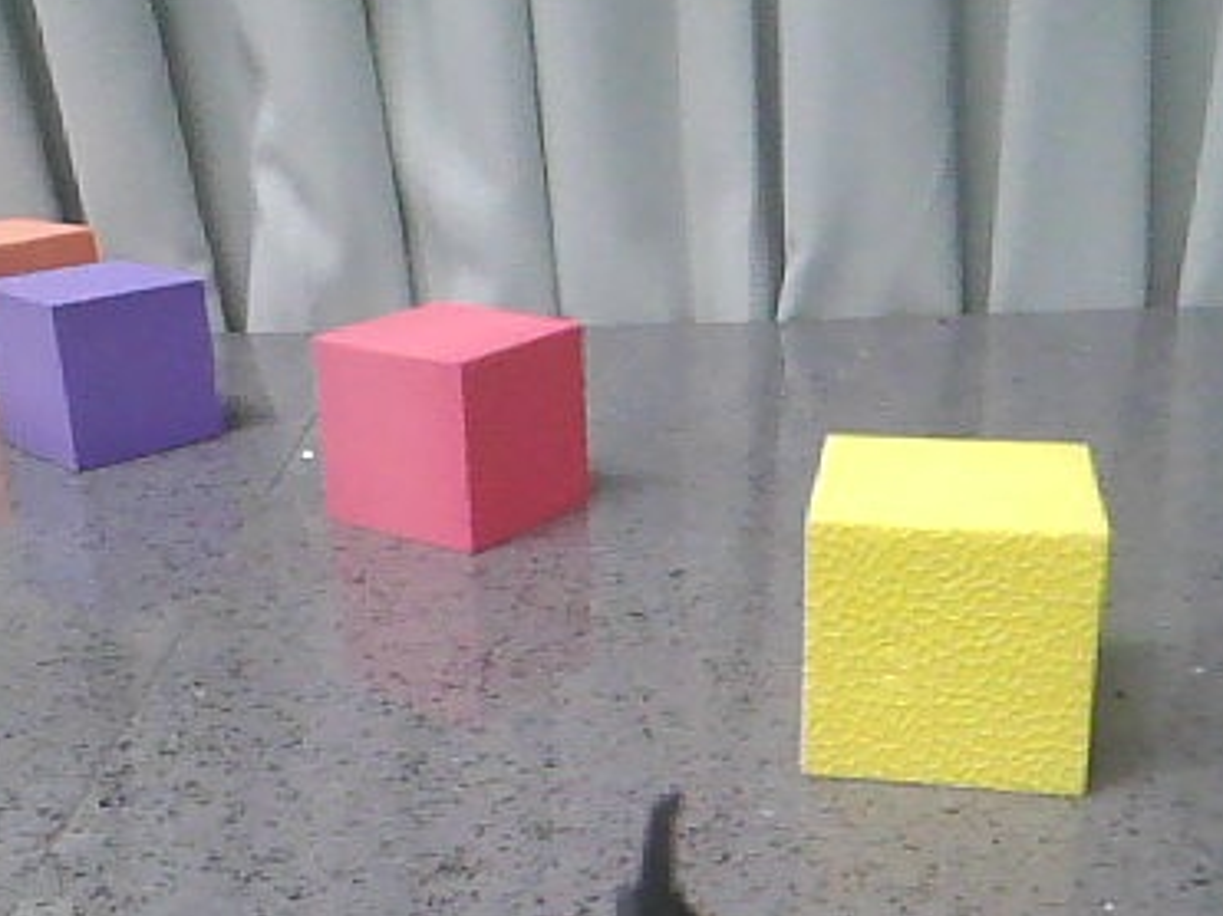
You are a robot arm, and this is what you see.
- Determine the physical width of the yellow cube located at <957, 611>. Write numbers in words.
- fifty-nine millimetres
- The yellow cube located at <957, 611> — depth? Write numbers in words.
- three hundred thirty-two millimetres
